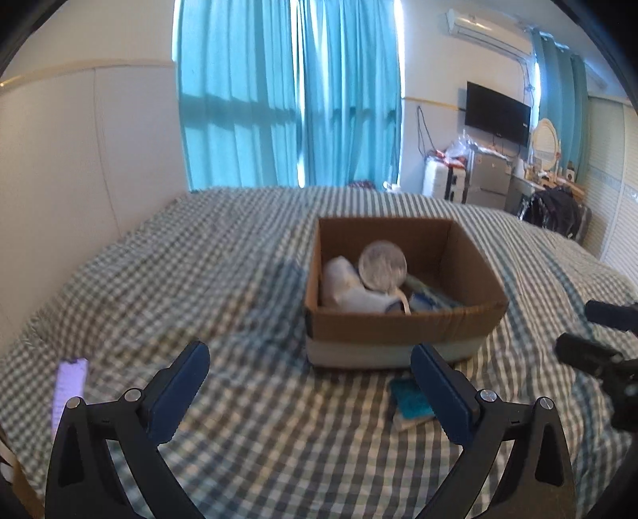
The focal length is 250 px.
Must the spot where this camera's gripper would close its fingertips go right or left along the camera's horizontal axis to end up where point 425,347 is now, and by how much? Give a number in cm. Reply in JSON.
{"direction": "right", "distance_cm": 5.2}

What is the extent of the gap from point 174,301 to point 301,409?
258 mm

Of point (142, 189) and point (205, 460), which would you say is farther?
point (142, 189)

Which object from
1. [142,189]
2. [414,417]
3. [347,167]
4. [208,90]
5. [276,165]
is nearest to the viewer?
[414,417]

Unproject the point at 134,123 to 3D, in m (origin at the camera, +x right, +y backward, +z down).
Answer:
(-0.481, -0.449, -0.413)

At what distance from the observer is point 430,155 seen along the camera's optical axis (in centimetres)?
177.8

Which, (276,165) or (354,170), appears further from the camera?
(354,170)

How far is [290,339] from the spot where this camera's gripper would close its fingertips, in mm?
179

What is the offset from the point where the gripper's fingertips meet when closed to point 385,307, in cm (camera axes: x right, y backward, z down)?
(7.9, -11.6, 0.0)

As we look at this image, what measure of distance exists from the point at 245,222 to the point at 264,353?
14.48 inches

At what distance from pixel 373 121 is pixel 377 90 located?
0.32m

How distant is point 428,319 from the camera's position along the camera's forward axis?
7.94 inches

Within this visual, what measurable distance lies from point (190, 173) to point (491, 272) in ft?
3.32

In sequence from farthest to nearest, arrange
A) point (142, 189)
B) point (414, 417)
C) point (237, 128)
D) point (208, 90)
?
1. point (237, 128)
2. point (208, 90)
3. point (142, 189)
4. point (414, 417)

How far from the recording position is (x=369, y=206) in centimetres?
57.4

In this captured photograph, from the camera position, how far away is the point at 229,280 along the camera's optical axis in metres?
0.38

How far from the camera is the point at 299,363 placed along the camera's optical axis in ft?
0.93

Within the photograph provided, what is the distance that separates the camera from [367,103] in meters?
1.83

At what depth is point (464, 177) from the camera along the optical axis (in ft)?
4.93

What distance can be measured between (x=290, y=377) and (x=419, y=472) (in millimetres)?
173

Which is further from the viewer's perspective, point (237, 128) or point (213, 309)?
point (237, 128)

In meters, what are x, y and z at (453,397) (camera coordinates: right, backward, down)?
(0.050, -0.067, 0.043)

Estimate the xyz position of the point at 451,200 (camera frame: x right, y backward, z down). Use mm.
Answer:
(1101, -1627, -572)

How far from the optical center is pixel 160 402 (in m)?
0.06

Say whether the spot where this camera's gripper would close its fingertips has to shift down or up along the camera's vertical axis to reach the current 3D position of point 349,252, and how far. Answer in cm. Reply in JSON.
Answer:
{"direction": "up", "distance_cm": 6.9}

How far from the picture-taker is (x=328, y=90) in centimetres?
179.3

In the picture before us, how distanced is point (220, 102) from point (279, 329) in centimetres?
110.4
